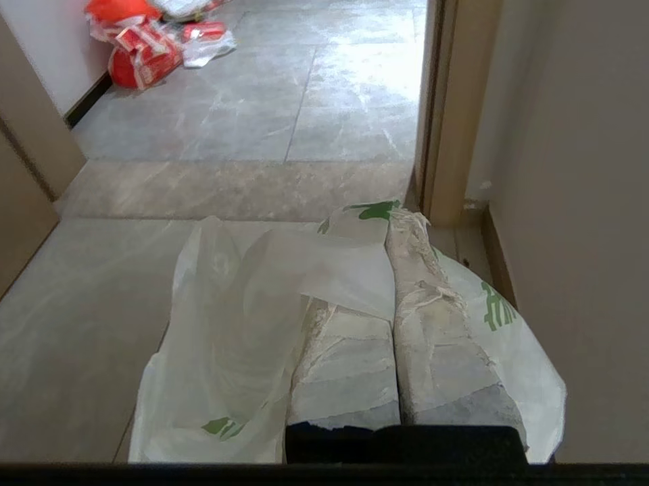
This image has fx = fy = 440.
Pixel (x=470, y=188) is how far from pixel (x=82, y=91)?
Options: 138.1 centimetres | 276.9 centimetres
138.1 centimetres
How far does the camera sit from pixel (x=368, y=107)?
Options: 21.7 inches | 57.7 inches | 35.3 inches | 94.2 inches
57.7 inches
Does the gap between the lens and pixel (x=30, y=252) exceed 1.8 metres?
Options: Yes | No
No
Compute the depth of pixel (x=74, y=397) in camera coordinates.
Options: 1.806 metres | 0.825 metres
0.825 metres
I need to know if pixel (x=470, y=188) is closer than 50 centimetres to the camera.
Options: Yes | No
No
